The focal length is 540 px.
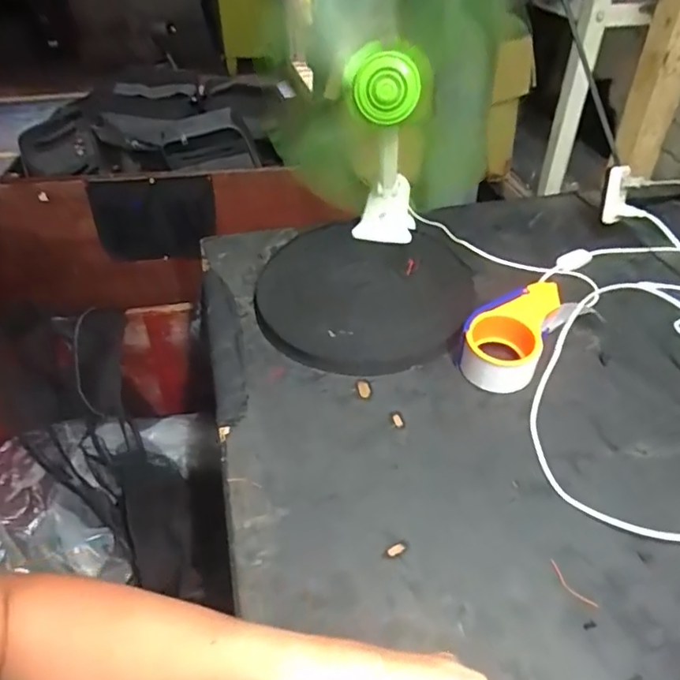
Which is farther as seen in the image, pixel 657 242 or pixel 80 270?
pixel 80 270

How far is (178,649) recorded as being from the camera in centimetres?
28.6

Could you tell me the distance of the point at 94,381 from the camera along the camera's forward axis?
3.135 ft

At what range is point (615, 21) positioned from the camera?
1096 millimetres

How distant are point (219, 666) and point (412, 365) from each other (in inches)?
15.89

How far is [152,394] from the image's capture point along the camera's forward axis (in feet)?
3.605

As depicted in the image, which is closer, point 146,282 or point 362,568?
point 362,568

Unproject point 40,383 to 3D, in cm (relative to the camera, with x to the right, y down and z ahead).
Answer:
(-55.2, 8.1, 99.9)

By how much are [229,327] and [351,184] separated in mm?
867

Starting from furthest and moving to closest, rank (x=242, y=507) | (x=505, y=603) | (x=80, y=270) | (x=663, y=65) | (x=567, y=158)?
(x=80, y=270), (x=567, y=158), (x=663, y=65), (x=242, y=507), (x=505, y=603)

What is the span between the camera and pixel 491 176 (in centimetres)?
138.0

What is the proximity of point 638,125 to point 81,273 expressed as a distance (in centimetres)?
138.7

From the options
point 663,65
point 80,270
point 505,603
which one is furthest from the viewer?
point 80,270

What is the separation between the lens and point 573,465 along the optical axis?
1.731 ft

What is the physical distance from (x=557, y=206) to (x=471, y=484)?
58.2 centimetres

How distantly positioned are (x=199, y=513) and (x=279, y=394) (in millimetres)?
422

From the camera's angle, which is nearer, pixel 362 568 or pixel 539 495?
pixel 362 568

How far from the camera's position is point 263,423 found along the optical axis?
1.862ft

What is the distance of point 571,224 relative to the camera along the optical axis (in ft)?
2.804

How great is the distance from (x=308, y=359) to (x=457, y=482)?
0.735 feet

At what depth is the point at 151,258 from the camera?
1599 mm

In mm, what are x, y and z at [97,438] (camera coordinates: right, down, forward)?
(-417, 169, 931)

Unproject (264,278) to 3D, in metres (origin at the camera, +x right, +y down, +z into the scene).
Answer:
(-0.103, -0.084, 0.742)
